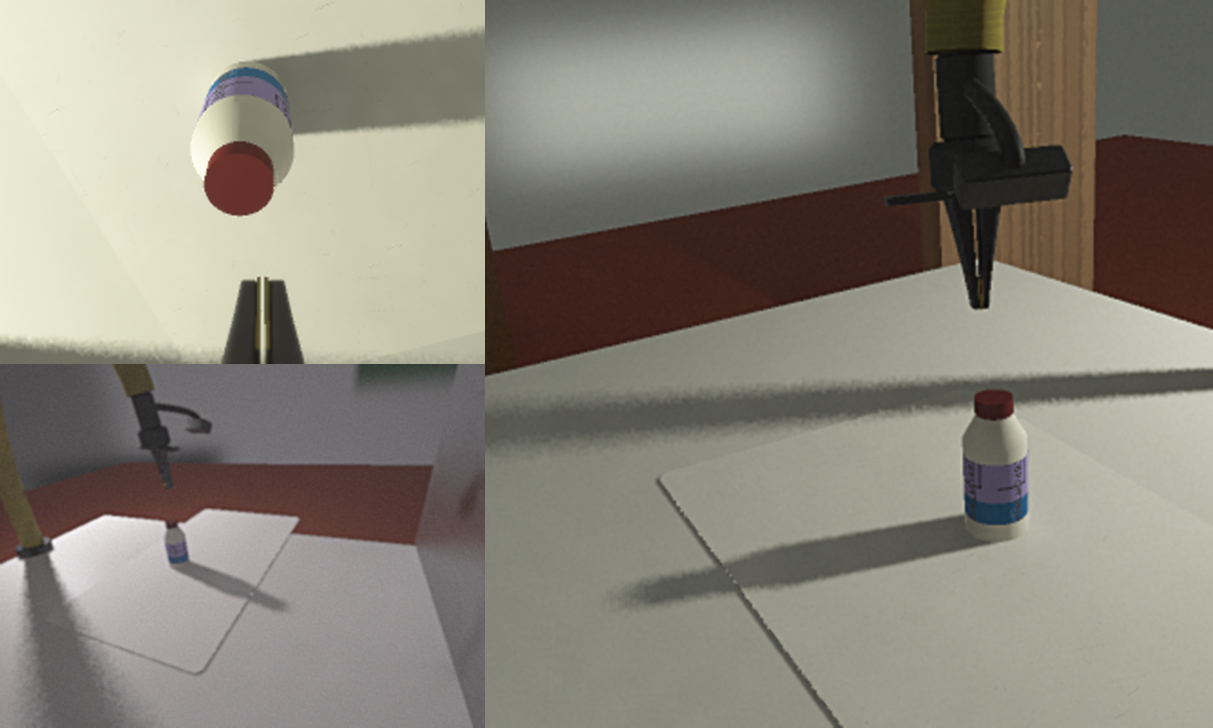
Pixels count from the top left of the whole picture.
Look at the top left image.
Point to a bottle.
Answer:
(243, 138)

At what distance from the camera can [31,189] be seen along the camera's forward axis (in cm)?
33.8

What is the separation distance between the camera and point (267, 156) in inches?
7.96

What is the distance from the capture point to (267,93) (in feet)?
0.78

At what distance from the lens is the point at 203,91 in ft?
0.97

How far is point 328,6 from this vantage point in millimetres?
270

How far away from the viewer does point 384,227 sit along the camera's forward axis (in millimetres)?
338
